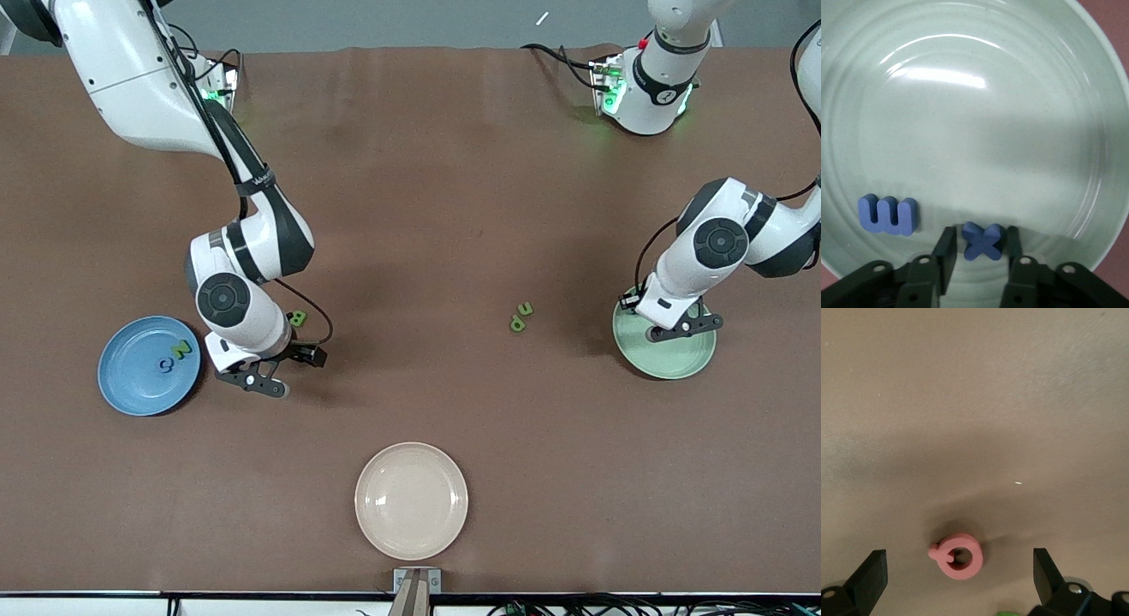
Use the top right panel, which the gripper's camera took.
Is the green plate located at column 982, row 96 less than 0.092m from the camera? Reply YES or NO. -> NO
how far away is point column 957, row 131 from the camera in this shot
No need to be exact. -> around 0.15m
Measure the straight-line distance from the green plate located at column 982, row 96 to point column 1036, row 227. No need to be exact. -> around 0.09m
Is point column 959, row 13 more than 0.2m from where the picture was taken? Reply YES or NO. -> NO
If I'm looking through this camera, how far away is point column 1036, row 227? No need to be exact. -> around 0.15m
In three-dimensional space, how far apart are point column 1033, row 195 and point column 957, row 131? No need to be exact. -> around 0.06m
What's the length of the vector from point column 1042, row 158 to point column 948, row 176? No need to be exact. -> around 0.06m
